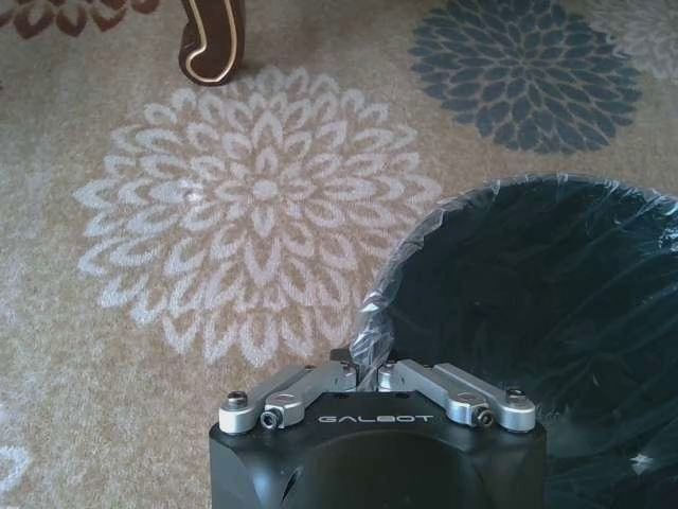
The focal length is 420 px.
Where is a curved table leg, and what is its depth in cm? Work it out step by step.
Position in the image: (213, 41)
Opposite edges: (182, 42), (244, 42)
Apparent size = 244 - 182 = 62 px
Real size ≈ 8.7 cm
Distance = focal length × real size / apparent size = 420 × 8.7 / 62 = 58.9 cm
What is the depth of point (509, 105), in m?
0.632
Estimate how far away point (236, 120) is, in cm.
58.2
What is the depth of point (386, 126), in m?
0.596
